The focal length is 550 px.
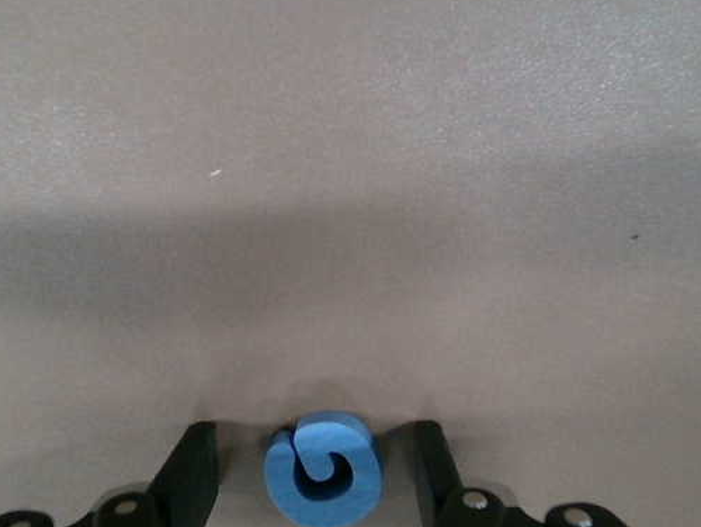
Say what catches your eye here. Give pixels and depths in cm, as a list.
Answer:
- blue round letter [325, 472]: 14.6 cm

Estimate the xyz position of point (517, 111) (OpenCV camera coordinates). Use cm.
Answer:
(4.3, -3.9, 13.8)

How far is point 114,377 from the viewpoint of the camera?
5.95 inches

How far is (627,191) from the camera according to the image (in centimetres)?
14.1

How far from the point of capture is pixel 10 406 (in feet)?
0.50

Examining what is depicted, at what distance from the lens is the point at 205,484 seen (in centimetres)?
14.7

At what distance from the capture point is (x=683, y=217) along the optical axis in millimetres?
141

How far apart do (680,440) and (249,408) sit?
12.0cm

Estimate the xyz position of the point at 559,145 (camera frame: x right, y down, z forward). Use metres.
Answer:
(0.054, -0.030, 0.139)

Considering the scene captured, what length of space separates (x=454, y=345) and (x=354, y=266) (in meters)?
0.04

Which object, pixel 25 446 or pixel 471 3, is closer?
pixel 471 3

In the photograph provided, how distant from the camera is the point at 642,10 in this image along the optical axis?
133 mm

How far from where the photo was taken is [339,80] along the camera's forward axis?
5.40 inches

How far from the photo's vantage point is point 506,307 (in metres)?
0.15

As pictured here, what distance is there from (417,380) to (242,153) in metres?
0.08

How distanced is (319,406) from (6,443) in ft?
0.30
